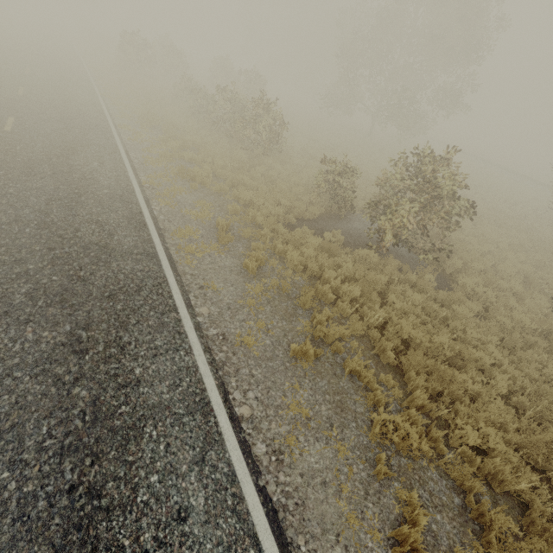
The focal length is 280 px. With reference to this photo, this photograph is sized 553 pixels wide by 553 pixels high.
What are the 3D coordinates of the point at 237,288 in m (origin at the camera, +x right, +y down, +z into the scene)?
(-0.98, 0.29, 6.91)

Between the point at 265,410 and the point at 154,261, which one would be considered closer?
the point at 265,410

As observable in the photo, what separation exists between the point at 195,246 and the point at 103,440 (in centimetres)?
517

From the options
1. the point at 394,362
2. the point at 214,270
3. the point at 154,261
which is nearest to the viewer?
the point at 394,362

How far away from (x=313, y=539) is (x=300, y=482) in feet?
2.01

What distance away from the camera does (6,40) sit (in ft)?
81.6

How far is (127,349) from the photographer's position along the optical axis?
473 centimetres

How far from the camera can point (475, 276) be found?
1014cm

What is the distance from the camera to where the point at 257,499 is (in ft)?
11.8

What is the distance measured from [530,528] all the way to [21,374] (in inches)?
315

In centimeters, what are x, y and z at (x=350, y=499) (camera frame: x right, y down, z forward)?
(107, 322, 399)

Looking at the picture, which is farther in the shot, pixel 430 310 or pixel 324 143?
pixel 324 143

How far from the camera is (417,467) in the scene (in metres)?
4.57

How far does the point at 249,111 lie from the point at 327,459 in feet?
54.0

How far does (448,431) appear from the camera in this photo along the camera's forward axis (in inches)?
197

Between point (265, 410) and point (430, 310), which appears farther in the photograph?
point (430, 310)

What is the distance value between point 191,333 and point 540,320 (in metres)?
10.6

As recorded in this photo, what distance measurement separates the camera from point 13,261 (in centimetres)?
555

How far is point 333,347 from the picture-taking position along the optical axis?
5926 millimetres

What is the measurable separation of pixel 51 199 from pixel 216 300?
18.2ft

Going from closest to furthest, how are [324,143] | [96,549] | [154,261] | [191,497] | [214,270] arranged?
1. [96,549]
2. [191,497]
3. [154,261]
4. [214,270]
5. [324,143]
